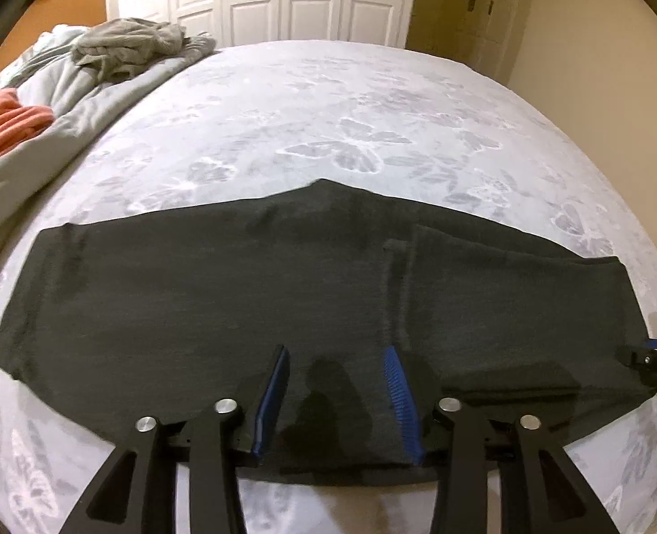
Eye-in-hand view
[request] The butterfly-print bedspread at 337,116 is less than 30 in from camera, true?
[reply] yep
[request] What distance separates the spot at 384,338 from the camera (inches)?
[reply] 6.1 in
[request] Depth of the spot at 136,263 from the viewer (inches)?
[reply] 7.2 in
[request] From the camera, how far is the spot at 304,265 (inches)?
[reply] 7.4 in
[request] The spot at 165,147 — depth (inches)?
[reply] 12.7 in
